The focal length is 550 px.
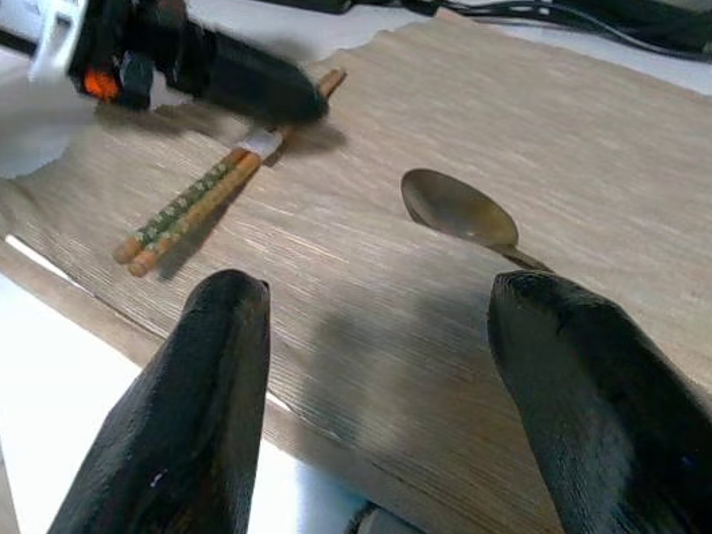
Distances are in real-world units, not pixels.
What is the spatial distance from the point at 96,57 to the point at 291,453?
16.8 cm

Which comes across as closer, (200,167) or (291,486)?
(291,486)

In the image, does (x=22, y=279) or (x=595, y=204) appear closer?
(x=22, y=279)

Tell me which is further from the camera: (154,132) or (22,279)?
(154,132)

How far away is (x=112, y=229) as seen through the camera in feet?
0.712

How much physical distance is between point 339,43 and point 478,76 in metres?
0.109

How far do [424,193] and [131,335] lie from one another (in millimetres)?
138

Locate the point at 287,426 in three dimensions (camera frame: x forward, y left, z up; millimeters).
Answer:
(157, 20, -46)

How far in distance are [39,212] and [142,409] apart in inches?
7.80

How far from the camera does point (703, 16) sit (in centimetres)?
39.4

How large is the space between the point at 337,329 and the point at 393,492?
58 mm

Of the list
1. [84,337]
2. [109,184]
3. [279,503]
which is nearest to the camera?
[279,503]

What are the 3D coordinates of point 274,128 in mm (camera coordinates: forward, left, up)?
(267, 41, 69)

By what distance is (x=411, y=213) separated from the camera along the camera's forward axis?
0.780 feet

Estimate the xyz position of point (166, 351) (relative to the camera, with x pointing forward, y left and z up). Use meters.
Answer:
(0.072, 0.025, -0.011)

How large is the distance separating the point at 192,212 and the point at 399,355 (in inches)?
4.06

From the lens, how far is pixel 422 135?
0.967ft

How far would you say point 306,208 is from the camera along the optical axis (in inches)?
9.13

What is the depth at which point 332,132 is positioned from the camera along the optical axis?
290 millimetres

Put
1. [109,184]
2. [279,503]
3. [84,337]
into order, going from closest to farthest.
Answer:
[279,503] < [84,337] < [109,184]

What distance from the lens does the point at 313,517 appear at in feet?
0.470

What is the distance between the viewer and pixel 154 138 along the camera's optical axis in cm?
26.6

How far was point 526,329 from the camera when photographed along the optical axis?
3.51 inches
